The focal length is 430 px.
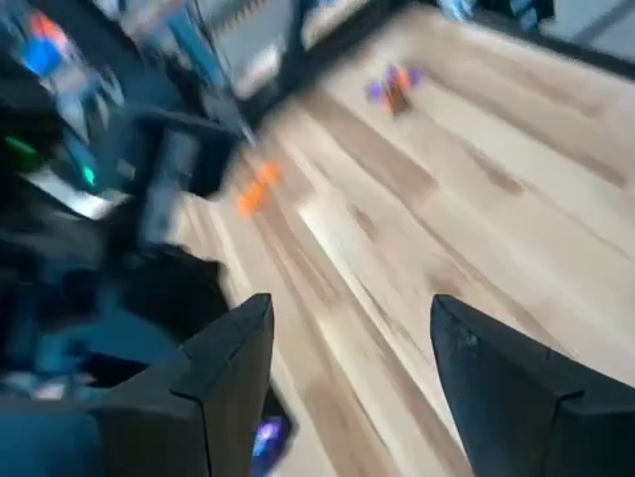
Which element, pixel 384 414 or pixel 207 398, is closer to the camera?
pixel 207 398

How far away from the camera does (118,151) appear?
0.14m

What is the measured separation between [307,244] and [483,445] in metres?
0.39

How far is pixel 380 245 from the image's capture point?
16.37 inches

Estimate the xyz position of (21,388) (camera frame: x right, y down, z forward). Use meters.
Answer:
(-0.113, 0.057, 0.162)

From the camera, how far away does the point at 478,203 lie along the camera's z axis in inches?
15.37

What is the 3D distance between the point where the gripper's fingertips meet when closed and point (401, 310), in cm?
26.8

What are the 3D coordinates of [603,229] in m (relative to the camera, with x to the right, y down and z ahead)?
(0.218, -0.007, 0.324)

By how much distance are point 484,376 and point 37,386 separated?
16.7 cm

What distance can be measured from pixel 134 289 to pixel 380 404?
9.50 inches

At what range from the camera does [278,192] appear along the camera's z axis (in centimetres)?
53.4

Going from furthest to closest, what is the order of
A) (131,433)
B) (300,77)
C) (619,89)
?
(300,77) > (619,89) > (131,433)

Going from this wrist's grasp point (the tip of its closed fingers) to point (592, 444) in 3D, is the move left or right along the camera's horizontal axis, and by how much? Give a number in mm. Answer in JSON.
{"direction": "right", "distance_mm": 24}

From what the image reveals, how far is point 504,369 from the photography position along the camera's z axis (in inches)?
2.82

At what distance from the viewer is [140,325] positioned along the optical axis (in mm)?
148

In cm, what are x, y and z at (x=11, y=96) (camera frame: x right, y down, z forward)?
(-15.5, -7.2, 21.5)

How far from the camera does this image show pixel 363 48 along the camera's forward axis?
0.63 m

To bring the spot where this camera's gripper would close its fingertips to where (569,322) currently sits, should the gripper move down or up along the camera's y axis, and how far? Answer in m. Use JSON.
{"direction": "down", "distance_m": 0.039}

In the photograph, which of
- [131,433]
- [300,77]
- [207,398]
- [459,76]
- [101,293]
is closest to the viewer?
[131,433]

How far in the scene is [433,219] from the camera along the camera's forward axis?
0.40 metres

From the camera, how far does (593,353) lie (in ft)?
0.93

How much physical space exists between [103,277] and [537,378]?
0.461 ft

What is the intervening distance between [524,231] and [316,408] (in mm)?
226

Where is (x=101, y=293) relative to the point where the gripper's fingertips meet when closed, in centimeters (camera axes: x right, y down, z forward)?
(-8.5, -0.1, 3.8)

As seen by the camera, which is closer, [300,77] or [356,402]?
[356,402]

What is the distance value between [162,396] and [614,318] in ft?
1.06

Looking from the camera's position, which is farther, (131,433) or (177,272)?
(177,272)
